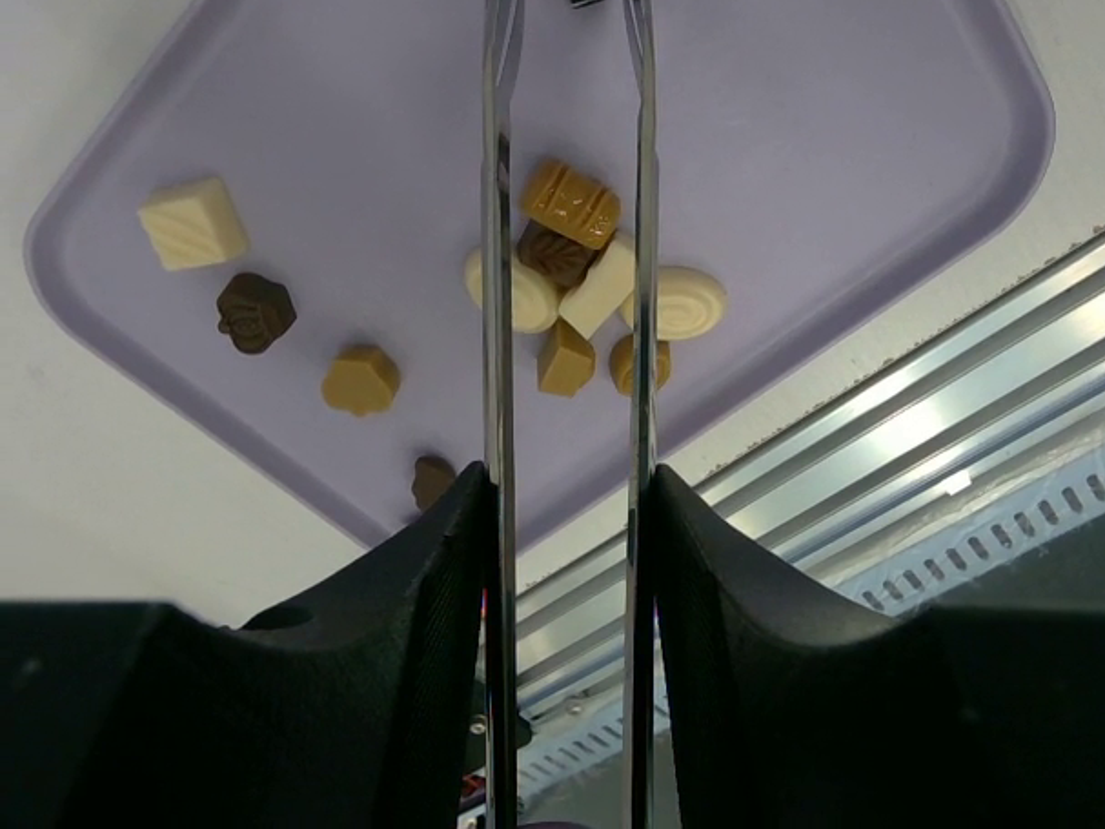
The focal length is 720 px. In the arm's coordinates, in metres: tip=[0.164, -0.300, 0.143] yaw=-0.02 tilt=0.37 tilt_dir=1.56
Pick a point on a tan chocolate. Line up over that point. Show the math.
Tan chocolate: pixel (568, 356)
Where the gripper would land: (572, 292)
Gap right in the image ≈ -0.002 m
Gap up in the image ≈ -0.023 m
Image right, in the arm's axes = (cos(yaw), sin(yaw)) = (cos(-0.02), sin(-0.02)) = (1.000, -0.020)
Image up, in the arm's axes = (-sin(yaw), cos(yaw)) = (0.020, 1.000)
Move = gap right × image right + gap up × image up = -0.002 × (1.000, -0.020) + (-0.023) × (0.020, 1.000) = (-0.002, -0.023) m
Goal = tip + move = (0.164, -0.300) + (-0.002, -0.023) = (0.162, -0.323) m
Distance to move = √((-0.002)² + (-0.023)²) = 0.023 m
Lined up before the move (within 0.02 m)? 0.023 ≥ 0.02, so no
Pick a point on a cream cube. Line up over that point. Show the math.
Cream cube: pixel (192, 223)
Where the gripper would land: (572, 292)
Gap right in the image ≈ -0.126 m
Gap up in the image ≈ 0.023 m
Image right, in the arm's axes = (cos(yaw), sin(yaw)) = (cos(-0.02), sin(-0.02)) = (1.000, -0.020)
Image up, in the arm's axes = (-sin(yaw), cos(yaw)) = (0.020, 1.000)
Move = gap right × image right + gap up × image up = -0.126 × (1.000, -0.020) + 0.023 × (0.020, 1.000) = (-0.126, 0.026) m
Goal = tip + move = (0.164, -0.300) + (-0.126, 0.026) = (0.038, -0.274) m
Distance to move = √((-0.126)² + 0.026²) = 0.129 m
Lined up before the move (within 0.02 m)? 0.129 ≥ 0.02, so no
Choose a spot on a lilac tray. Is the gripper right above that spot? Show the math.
Lilac tray: pixel (856, 110)
Where the gripper would land: (572, 292)
Gap right in the image ≈ 0.093 m
Gap up in the image ≈ 0.058 m
Image right, in the arm's axes = (cos(yaw), sin(yaw)) = (cos(-0.02), sin(-0.02)) = (1.000, -0.020)
Image up, in the arm's axes = (-sin(yaw), cos(yaw)) = (0.020, 1.000)
Move = gap right × image right + gap up × image up = 0.093 × (1.000, -0.020) + 0.058 × (0.020, 1.000) = (0.094, 0.056) m
Goal = tip + move = (0.164, -0.300) + (0.094, 0.056) = (0.258, -0.244) m
Distance to move = √(0.094² + 0.056²) = 0.109 m
Lined up (within 0.02 m)? 0.109 ≥ 0.02, so no
